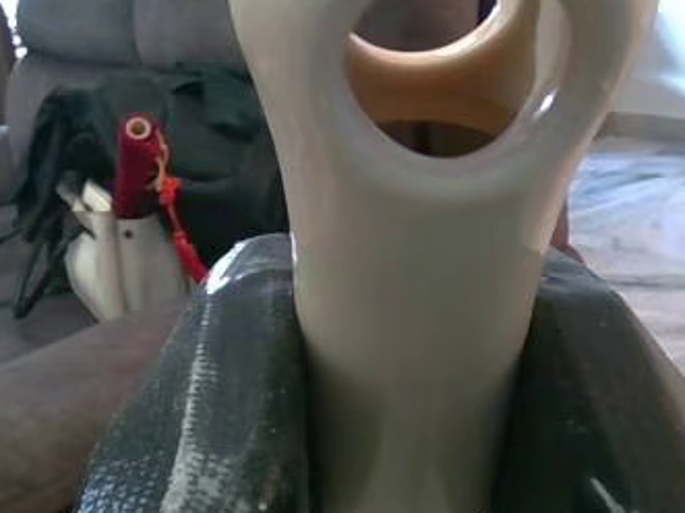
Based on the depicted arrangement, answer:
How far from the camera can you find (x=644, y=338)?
79 millimetres

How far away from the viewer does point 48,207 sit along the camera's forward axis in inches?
42.23

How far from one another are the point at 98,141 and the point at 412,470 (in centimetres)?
96.9

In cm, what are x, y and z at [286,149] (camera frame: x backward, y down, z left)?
(-6.7, -0.9, 0.5)

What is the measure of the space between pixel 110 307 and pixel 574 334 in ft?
3.10

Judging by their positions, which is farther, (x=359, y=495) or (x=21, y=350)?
(x=21, y=350)

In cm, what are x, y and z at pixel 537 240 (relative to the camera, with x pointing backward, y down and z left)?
(-6.7, -0.1, -1.5)

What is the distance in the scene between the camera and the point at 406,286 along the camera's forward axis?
0.07 metres

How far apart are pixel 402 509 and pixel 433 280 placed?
1.12 inches

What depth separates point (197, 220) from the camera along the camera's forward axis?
0.87 metres

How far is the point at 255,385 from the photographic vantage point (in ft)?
0.22

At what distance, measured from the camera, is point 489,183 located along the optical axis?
6.1cm

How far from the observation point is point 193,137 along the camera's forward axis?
0.93 m

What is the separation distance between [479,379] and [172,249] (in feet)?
2.92

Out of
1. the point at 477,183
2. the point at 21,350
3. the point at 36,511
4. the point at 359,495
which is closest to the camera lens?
the point at 477,183

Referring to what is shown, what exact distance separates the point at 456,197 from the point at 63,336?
1.01 metres

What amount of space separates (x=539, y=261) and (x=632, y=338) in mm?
14

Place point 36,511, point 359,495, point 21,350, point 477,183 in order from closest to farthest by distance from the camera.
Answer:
point 477,183 < point 359,495 < point 36,511 < point 21,350

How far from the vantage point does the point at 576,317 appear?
0.08 meters

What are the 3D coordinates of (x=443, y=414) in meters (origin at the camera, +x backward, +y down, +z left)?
(-0.073, 0.013, -0.009)

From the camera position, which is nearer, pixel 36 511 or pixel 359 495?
pixel 359 495

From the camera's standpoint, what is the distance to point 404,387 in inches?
2.79

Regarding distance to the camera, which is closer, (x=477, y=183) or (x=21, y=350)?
(x=477, y=183)
